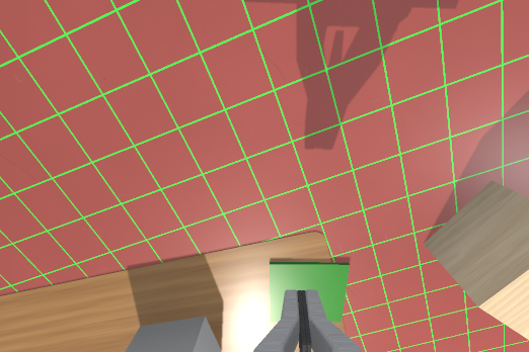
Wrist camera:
(1) Give the straight-line distance between the block at pixel (526, 264) and the tool tip. Answer in millimetres. Leave out the unit.
Solution: 103
(2) How far is the tile at pixel (309, 277) from where the picture was taken in millimetres? Leave out the unit.
Solution: 181
(3) How far away from the fingertips is the spot at pixel (132, 138) in millimetres? Leave out the unit.
Solution: 125
(4) Please estimate how far the spot at pixel (502, 96) lies ahead of the gripper tips along its pointing axis. Answer in millimetres. Leave out the unit.
Solution: 49
